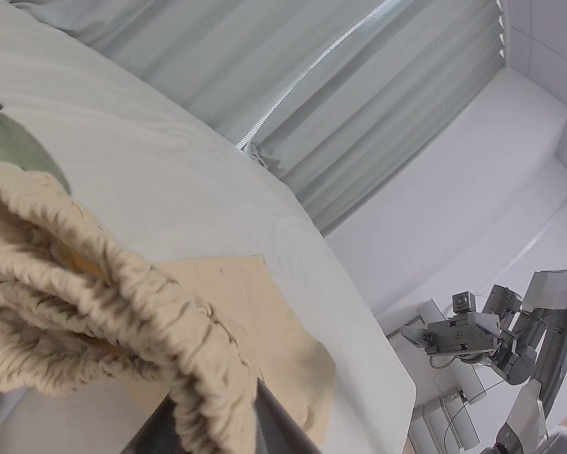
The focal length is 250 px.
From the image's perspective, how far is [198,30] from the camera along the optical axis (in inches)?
33.56

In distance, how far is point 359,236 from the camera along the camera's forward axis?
7.614 ft

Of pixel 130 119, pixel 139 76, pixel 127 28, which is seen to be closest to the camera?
pixel 130 119

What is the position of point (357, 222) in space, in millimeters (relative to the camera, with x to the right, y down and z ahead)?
(689, -43, 2345)

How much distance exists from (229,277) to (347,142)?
1.661 metres

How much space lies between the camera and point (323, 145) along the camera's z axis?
1699 millimetres

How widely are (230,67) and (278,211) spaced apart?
728 mm

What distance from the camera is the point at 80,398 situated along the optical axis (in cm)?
10.3

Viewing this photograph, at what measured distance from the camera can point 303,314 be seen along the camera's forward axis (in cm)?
48.7

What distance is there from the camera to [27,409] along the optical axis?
0.068 meters

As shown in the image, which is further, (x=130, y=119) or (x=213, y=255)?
(x=130, y=119)

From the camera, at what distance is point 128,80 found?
2.273 feet

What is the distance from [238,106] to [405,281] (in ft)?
6.413

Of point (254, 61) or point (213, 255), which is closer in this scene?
point (213, 255)

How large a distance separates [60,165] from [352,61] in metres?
1.548

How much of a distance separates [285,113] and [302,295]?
1146 millimetres

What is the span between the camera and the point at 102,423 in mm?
103

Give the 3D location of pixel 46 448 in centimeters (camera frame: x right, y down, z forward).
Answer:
(-12.6, 13.0, 6.2)

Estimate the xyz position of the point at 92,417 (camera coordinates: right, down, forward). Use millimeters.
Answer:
(-118, 127, 100)

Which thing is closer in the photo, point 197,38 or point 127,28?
point 127,28

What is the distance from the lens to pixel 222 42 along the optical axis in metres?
0.941

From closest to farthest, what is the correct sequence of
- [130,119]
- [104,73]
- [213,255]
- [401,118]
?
[213,255] < [130,119] < [104,73] < [401,118]

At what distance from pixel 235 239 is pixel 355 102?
1423mm
